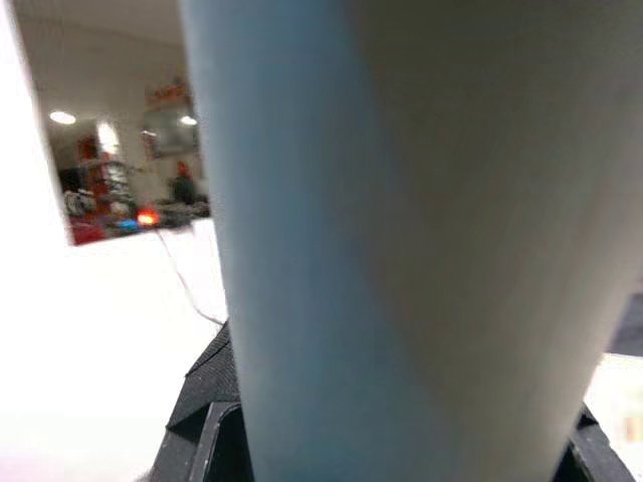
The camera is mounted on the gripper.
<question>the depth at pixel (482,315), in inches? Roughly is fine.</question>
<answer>Approximately 2 inches.</answer>
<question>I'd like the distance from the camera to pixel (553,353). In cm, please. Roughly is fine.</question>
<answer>Approximately 5 centimeters.</answer>
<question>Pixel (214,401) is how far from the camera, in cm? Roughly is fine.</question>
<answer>Approximately 7 centimeters.</answer>
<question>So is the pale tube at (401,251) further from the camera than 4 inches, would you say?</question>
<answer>Nope.</answer>
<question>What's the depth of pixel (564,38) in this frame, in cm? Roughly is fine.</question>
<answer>Approximately 4 centimeters.</answer>
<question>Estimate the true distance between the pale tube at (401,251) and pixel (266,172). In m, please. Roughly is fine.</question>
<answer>Approximately 0.02 meters.</answer>
